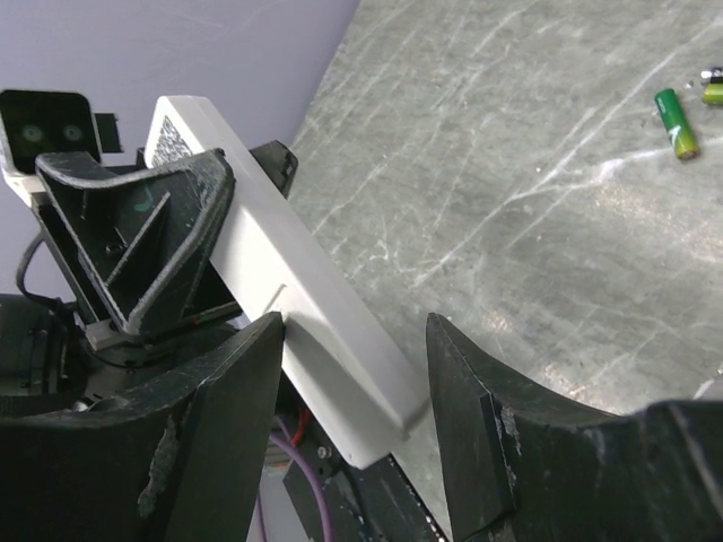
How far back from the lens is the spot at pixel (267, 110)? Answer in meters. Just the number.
0.580

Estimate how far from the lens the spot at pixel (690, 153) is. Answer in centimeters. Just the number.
24.0

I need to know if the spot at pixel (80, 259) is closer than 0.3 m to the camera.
yes

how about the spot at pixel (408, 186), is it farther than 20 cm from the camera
yes

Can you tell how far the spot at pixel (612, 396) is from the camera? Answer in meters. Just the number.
0.249

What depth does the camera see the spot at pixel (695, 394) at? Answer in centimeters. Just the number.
22.2

